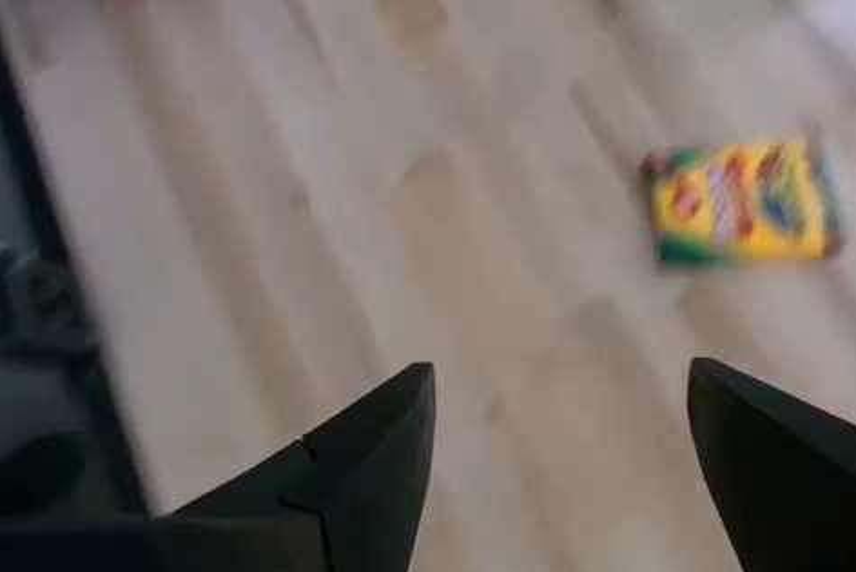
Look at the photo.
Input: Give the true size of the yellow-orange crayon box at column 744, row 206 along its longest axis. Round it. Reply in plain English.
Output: Roughly 11 cm.
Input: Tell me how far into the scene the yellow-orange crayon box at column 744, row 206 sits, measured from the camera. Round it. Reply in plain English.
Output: Around 35 cm.
